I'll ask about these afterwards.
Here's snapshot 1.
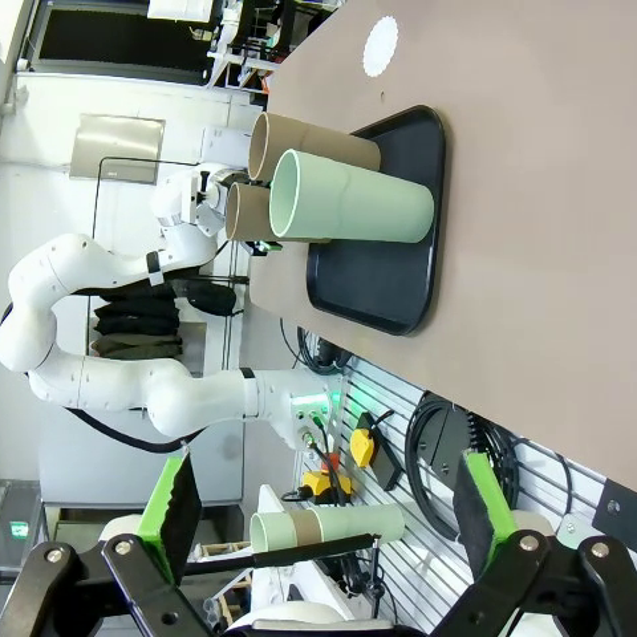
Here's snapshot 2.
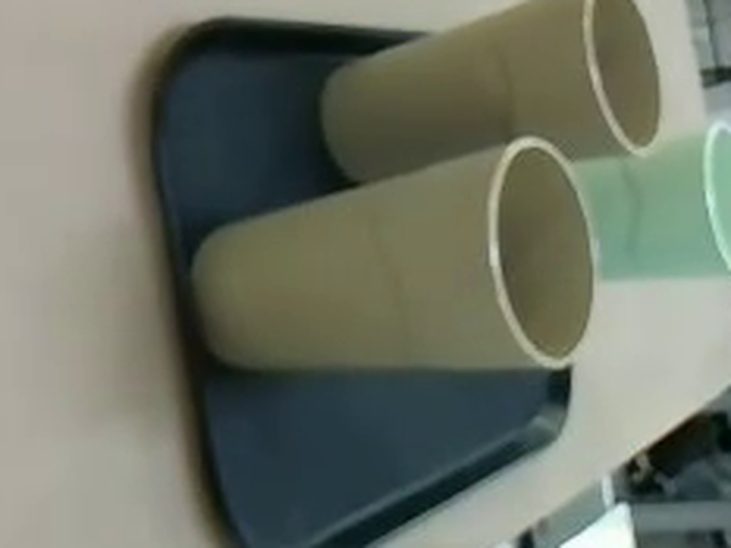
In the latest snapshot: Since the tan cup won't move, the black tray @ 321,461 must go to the right in the image to meet it.
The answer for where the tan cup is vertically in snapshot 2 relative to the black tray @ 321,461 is up.
